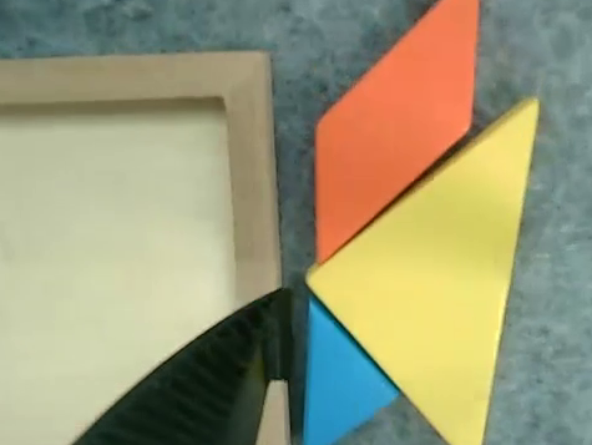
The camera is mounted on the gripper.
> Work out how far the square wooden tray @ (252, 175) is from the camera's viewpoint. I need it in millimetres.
About 134 millimetres.
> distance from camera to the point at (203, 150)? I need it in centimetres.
That's 14.0 centimetres.
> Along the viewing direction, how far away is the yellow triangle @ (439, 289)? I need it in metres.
I'd estimate 0.135 metres.
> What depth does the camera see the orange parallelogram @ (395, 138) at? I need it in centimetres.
12.6 centimetres from the camera.
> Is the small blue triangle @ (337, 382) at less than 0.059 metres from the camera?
nope
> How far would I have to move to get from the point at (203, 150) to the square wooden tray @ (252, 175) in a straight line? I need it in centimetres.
I'd say 1.5 centimetres.
